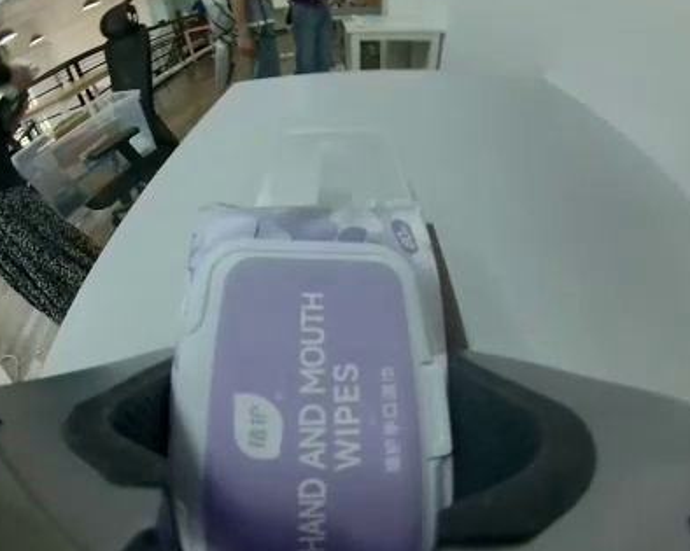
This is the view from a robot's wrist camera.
> Report the depth value at the spot at (510, 280). Use centimeters. A rough figure will do.
25cm
> Say whether the spot at (202, 132) sits closer to the lens than the spot at (111, 65) does. Yes or no?
yes
> What's the distance from my viewpoint to the spot at (452, 67) in centimeters? A rough figure will do.
118cm
> Which is more close to camera, the spot at (414, 97) or the spot at (272, 60)?
the spot at (414, 97)
